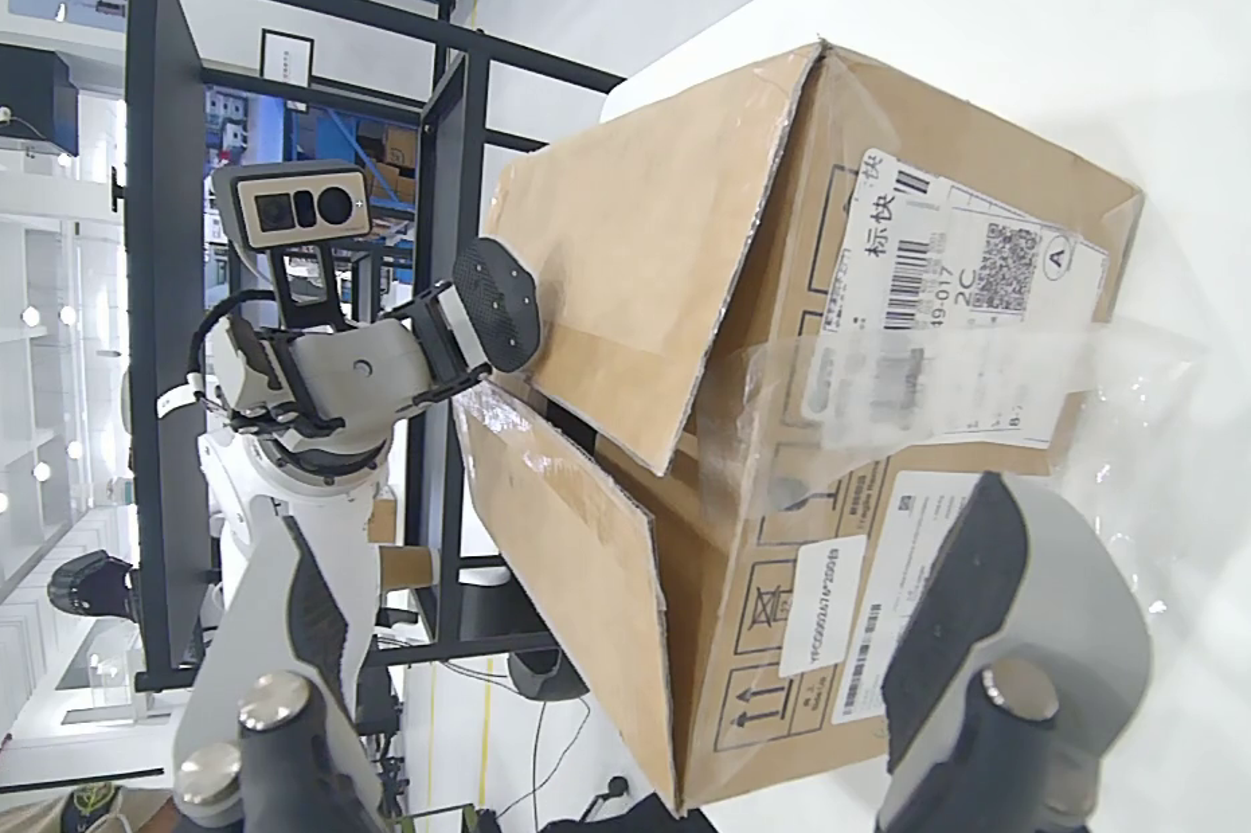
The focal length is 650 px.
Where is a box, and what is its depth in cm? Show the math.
Position in the image: (732, 624)
Opposite edges: (596, 697), (898, 73)
Apparent size = sqrt((898 - 596)^2 + (697 - 73)^2) = 693 px
Actual size: about 23.9 cm
Distance from the camera = focal length * actual size / apparent size = 650 * 23.9 / 693 = 22.4 cm
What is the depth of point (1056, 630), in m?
0.080
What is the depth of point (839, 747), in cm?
25.4
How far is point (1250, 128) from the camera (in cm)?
21.1
